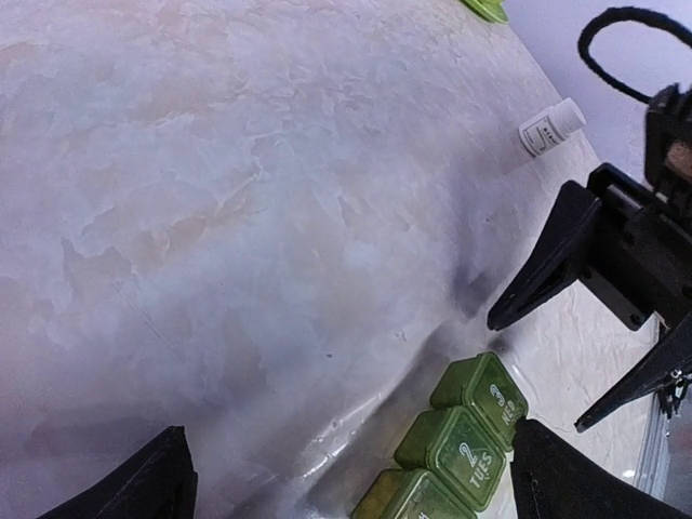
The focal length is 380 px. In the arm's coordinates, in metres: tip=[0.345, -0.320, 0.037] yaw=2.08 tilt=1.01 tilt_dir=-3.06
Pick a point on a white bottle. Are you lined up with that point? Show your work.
White bottle: at (546, 130)
Where the gripper would land if lowered straight down: (302, 444)
Gap right in the image ≈ 0.210 m
Gap up in the image ≈ 0.227 m
Image right, in the arm's axes = (cos(yaw), sin(yaw)) = (cos(2.08), sin(2.08)) = (-0.487, 0.873)
Image up, in the arm's axes = (-sin(yaw), cos(yaw)) = (-0.873, -0.487)
Move = gap right * image right + gap up * image up = 0.210 * (-0.487, 0.873) + 0.227 * (-0.873, -0.487) = (-0.300, 0.073) m
New position = tip + move = (0.345, -0.320) + (-0.300, 0.073) = (0.045, -0.247) m
Length of the move = sqrt((-0.300)^2 + 0.073^2) = 0.309 m
Lined up (within 0.02 m)? 0.309 >= 0.02, so no
